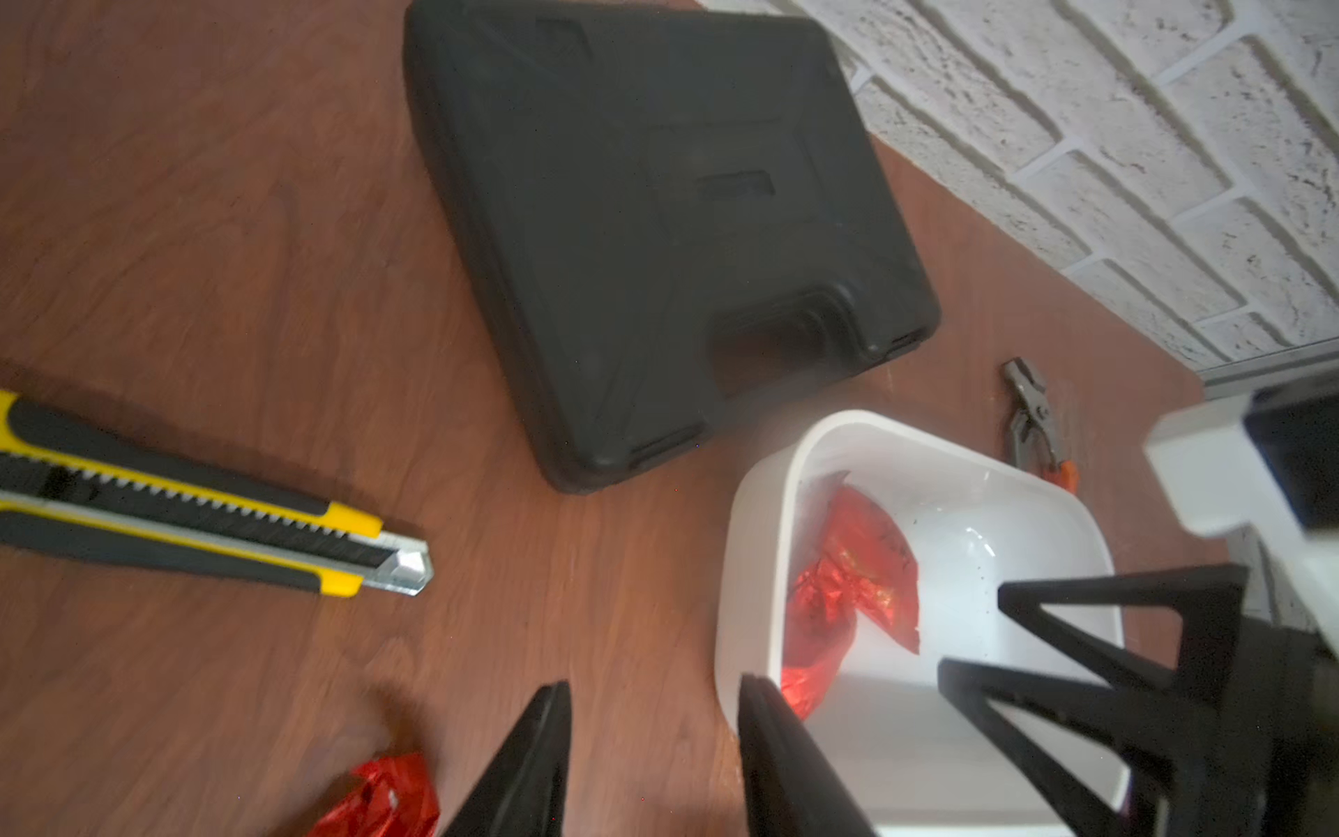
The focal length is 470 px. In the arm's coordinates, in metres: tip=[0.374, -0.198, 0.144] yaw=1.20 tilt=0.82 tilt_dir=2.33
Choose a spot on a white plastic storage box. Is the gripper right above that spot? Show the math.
White plastic storage box: at (992, 527)
Where the gripper would land: (538, 620)
Offset right in the picture ~ 0.306 m
Offset up in the picture ~ 0.045 m
Picture right, in the arm's axes = (cos(yaw), sin(yaw)) = (cos(1.20), sin(1.20)) = (0.362, 0.932)
Picture up, in the arm's axes = (-sin(yaw), cos(yaw)) = (-0.932, 0.362)
Move = offset right * picture right + offset up * picture up = 0.306 * (0.362, 0.932) + 0.045 * (-0.932, 0.362) = (0.069, 0.301) m
Target = tip + move = (0.374, -0.198) + (0.069, 0.301) = (0.443, 0.103) m
Length of the move = sqrt(0.069**2 + 0.301**2) = 0.309 m
Lined up (within 0.02 m)? 0.309 >= 0.02, so no
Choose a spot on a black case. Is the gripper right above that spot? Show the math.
Black case: at (657, 176)
Where the gripper would land: (538, 620)
Offset right in the picture ~ 0.028 m
Offset up in the picture ~ 0.178 m
Picture right, in the arm's axes = (cos(yaw), sin(yaw)) = (cos(1.20), sin(1.20)) = (0.362, 0.932)
Picture up, in the arm's axes = (-sin(yaw), cos(yaw)) = (-0.932, 0.362)
Move = offset right * picture right + offset up * picture up = 0.028 * (0.362, 0.932) + 0.178 * (-0.932, 0.362) = (-0.156, 0.091) m
Target = tip + move = (0.374, -0.198) + (-0.156, 0.091) = (0.218, -0.107) m
Length of the move = sqrt((-0.156)**2 + 0.091**2) = 0.181 m
Lined up (within 0.02 m)? 0.181 >= 0.02, so no
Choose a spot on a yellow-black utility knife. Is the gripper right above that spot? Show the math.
Yellow-black utility knife: at (104, 501)
Where the gripper would land: (538, 620)
Offset right in the picture ~ -0.144 m
Offset up in the picture ~ 0.043 m
Picture right, in the arm's axes = (cos(yaw), sin(yaw)) = (cos(1.20), sin(1.20)) = (0.362, 0.932)
Picture up, in the arm's axes = (-sin(yaw), cos(yaw)) = (-0.932, 0.362)
Move = offset right * picture right + offset up * picture up = -0.144 * (0.362, 0.932) + 0.043 * (-0.932, 0.362) = (-0.092, -0.119) m
Target = tip + move = (0.374, -0.198) + (-0.092, -0.119) = (0.282, -0.317) m
Length of the move = sqrt((-0.092)**2 + (-0.119)**2) = 0.150 m
Lined up (within 0.02 m)? 0.150 >= 0.02, so no
